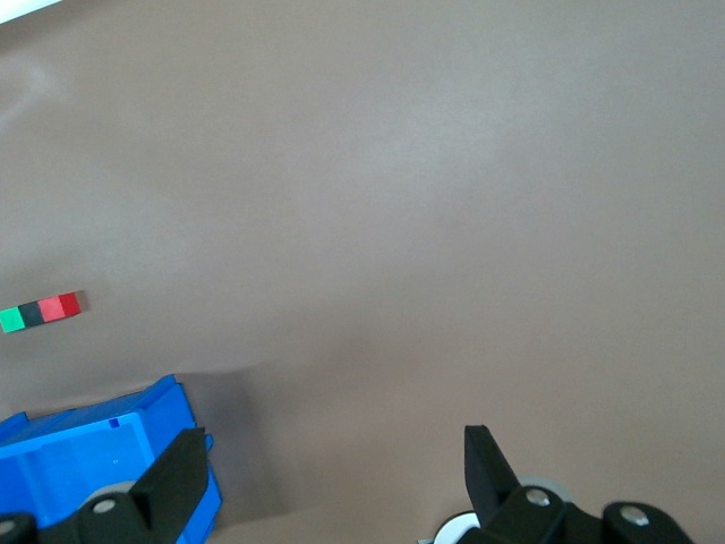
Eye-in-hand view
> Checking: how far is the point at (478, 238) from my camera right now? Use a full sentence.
The camera is separated from the point at (478, 238) by 655 mm.
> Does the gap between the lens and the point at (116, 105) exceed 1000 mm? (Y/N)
N.
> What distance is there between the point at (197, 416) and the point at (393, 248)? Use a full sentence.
The segment joining the point at (197, 416) and the point at (393, 248) has a length of 434 mm.
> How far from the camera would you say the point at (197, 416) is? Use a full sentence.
Measured from the camera, the point at (197, 416) is 735 mm away.
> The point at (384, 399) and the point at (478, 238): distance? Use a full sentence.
distance from the point at (384, 399) to the point at (478, 238) is roughly 295 mm
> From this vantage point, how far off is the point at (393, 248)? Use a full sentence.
Relative to the camera, the point at (393, 248) sits at a depth of 667 mm.
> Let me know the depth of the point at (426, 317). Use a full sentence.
The image puts the point at (426, 317) at a depth of 680 mm.
